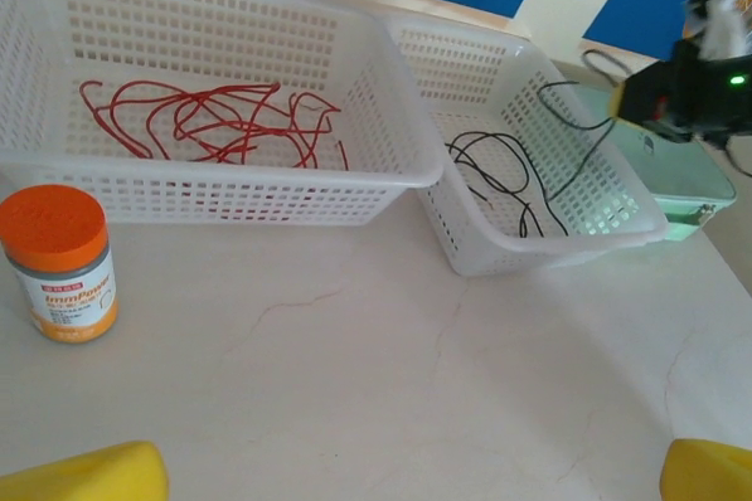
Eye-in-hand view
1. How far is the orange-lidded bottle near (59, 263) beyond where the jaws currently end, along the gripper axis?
The fingertips would draw even with the orange-lidded bottle near (59, 263) after a forward move of 17.9 centimeters.
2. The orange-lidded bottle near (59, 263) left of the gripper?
yes
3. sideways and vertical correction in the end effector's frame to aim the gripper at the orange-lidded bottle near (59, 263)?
The in-plane displacement from the gripper axis to the orange-lidded bottle near (59, 263) amounts to 19.4 centimeters left and 3.6 centimeters down.
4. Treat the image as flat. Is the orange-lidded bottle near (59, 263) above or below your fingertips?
The orange-lidded bottle near (59, 263) appears above the fingertips in the image.
